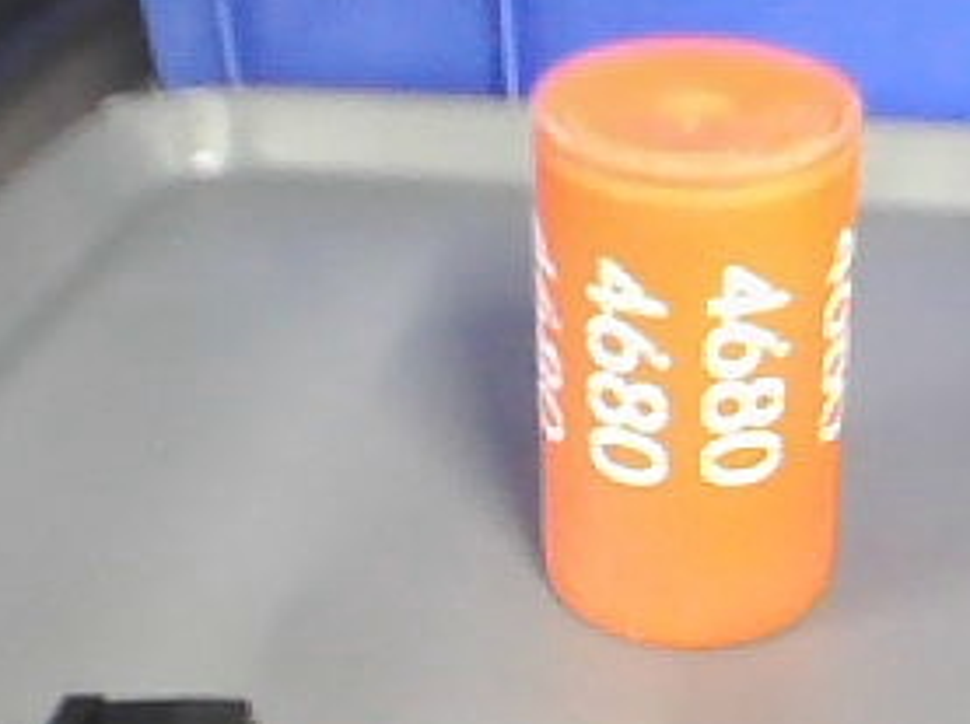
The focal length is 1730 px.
Need the orange capacitor located at [695, 344]'s length.
9.1 cm.
Quick one: is the orange capacitor located at [695, 344] under 3 cm wide?
No.
